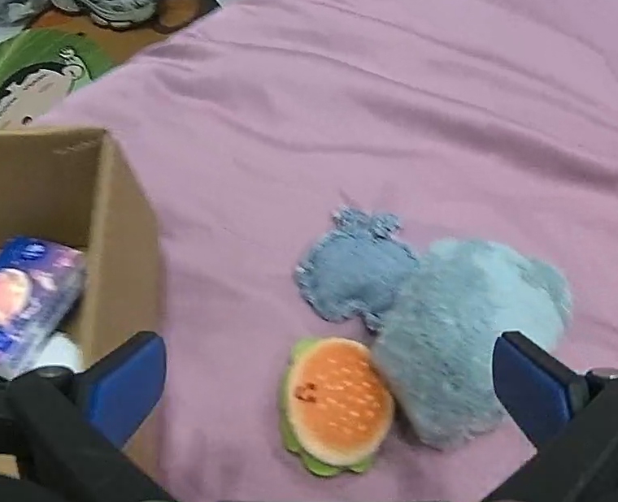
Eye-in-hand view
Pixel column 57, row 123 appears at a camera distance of 35.1 centimetres.
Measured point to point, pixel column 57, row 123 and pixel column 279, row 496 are 25.6 centimetres apart.
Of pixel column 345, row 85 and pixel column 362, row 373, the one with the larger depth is pixel column 345, row 85.
